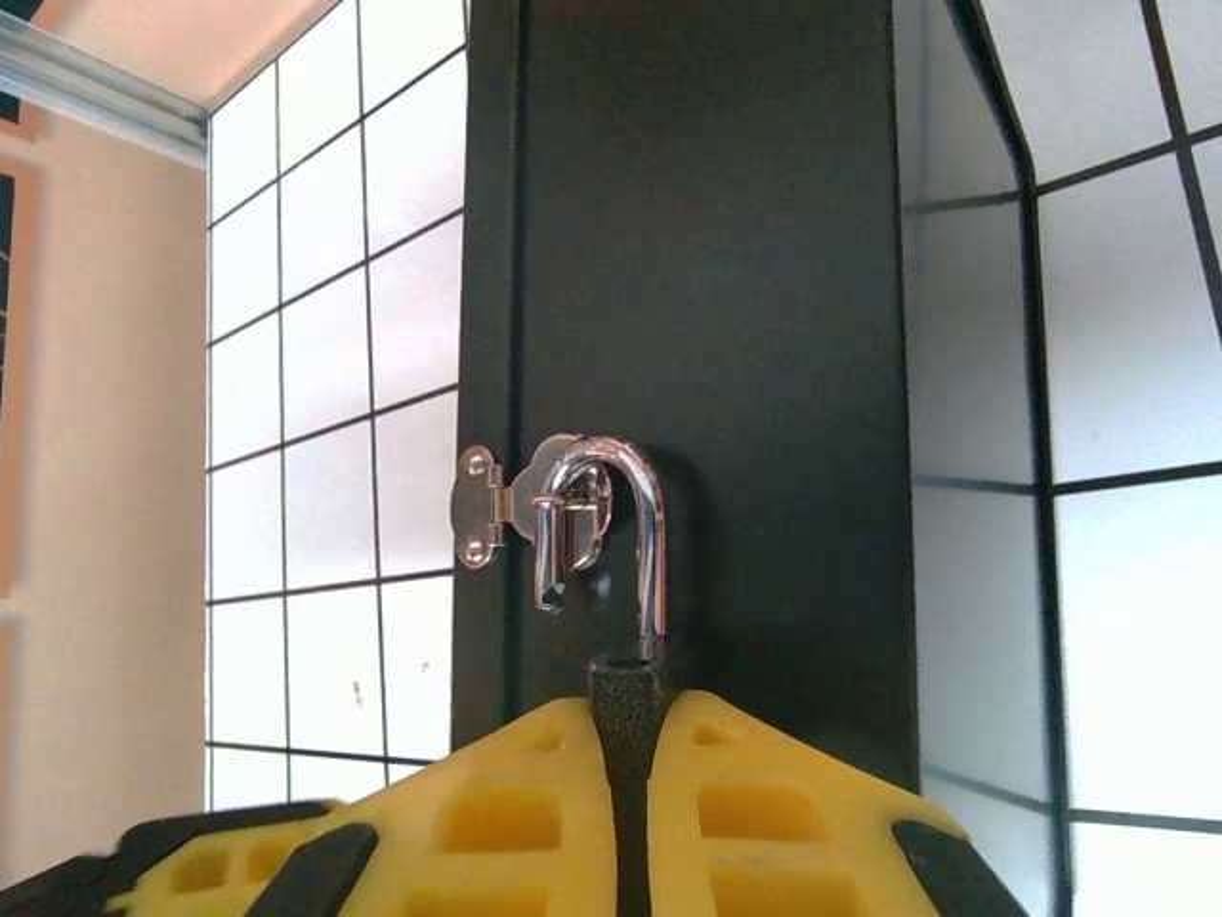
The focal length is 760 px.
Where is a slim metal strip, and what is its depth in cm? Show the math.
Location: (52, 75)
Edge pixels: (86, 123), (113, 66)
Size in pixels = sqrt((113 - 86)^2 + (123 - 66)^2) = 63 px
True size ≈ 5.1 cm
Distance from the camera = focal length * true size / size in pixels = 760 * 5.1 / 63 = 61.5 cm
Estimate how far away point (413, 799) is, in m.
0.07
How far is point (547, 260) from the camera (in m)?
0.14
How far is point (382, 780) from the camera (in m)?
0.42
